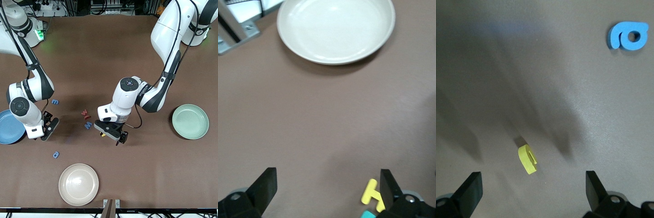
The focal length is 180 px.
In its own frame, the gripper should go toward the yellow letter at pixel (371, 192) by 50 mm to the right and 44 mm down.
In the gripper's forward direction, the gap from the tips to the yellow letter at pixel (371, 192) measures 52 mm.
